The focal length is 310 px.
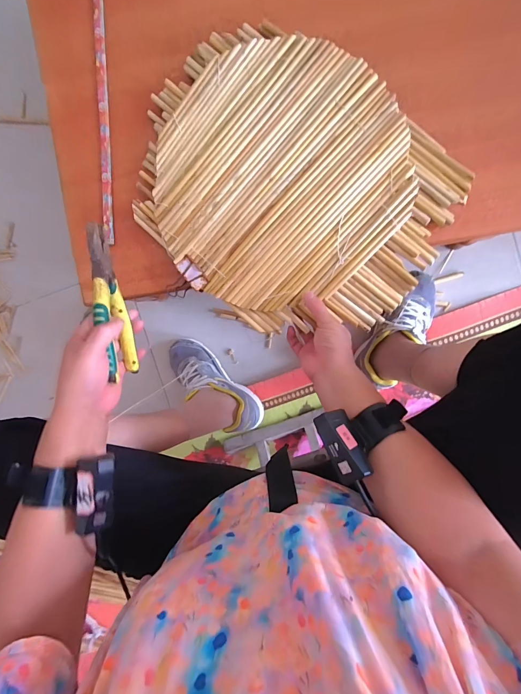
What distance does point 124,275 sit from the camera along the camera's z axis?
49.0cm

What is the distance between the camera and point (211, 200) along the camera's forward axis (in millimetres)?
443

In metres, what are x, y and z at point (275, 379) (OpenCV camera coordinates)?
(0.033, 0.073, 0.705)

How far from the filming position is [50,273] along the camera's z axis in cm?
82.4

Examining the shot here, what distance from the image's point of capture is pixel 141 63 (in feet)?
1.538

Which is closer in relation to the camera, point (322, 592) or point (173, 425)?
point (322, 592)

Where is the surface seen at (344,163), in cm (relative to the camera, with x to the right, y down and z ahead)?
(11.1, -24.1, 41.9)

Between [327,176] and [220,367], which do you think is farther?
[220,367]

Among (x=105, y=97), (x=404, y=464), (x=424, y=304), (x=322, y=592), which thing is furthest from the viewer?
(x=424, y=304)

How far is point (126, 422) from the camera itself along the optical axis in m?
0.466

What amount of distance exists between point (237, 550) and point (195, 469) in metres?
0.227

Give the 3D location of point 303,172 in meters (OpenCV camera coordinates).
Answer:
(0.057, -0.235, 0.427)

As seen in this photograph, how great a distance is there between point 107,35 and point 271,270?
16.72 inches

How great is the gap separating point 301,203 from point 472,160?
23.4 cm

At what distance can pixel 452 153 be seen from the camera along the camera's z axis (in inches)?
16.87

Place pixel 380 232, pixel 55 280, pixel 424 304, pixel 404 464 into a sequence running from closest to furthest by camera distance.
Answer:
pixel 404 464 < pixel 380 232 < pixel 424 304 < pixel 55 280

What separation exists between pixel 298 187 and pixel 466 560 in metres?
0.438

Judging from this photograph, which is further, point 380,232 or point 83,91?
point 83,91

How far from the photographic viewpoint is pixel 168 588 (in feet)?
0.783

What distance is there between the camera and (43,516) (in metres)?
0.292

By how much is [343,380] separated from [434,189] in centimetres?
27.8

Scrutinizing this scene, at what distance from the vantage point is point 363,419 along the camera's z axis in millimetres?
341
